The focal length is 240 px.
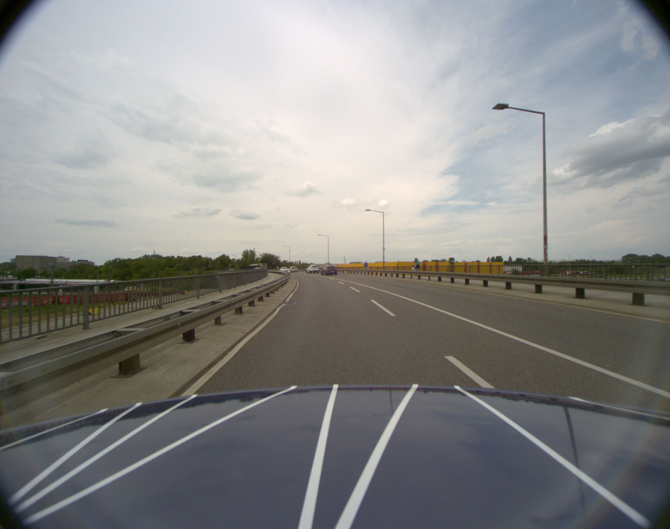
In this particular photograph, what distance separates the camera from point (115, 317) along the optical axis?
700 cm

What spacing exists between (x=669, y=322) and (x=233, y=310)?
984cm

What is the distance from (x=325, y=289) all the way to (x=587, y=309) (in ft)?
39.5

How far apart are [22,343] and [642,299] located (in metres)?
13.7

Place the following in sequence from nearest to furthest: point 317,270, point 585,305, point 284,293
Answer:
point 585,305, point 284,293, point 317,270

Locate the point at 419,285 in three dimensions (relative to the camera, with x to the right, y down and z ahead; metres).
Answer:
(5.45, 1.21, 15.50)

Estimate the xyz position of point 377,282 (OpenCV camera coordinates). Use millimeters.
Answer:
(3385, 1265, 19529)

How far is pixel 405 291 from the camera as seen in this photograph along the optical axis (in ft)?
41.4

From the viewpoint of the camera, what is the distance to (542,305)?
301 inches

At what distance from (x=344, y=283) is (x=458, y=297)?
11169 mm

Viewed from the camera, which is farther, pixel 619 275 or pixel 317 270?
pixel 317 270

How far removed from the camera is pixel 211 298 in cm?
1100

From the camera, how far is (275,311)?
28.4 feet

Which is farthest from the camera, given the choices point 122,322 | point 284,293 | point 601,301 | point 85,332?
point 284,293

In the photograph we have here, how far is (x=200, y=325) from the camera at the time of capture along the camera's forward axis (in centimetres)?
455

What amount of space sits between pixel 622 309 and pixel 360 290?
10.1 meters

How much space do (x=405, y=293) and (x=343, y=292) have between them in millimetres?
3644

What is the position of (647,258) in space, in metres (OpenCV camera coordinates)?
(57.51, -1.65, 43.42)

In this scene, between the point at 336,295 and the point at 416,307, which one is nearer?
the point at 416,307

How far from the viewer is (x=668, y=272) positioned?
730 cm

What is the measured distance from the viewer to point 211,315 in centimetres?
482

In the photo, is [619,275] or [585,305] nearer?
[585,305]

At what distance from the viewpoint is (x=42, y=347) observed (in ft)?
15.0
